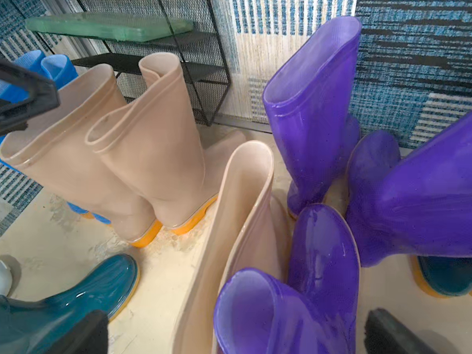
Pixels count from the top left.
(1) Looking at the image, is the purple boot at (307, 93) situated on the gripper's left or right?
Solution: Right.
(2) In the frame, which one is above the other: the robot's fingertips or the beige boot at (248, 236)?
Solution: The beige boot at (248, 236).
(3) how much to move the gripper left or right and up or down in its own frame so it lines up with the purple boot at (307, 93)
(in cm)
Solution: 7.0 cm to the right; 3.4 cm up.
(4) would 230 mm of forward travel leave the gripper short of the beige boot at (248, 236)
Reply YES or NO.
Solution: NO.
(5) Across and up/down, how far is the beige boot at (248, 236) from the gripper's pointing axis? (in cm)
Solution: 0.7 cm to the right; 4.3 cm down.
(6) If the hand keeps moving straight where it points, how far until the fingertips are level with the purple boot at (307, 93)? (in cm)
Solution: Roughly 22.5 cm.
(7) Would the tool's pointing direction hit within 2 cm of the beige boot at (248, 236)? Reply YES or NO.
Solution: NO.
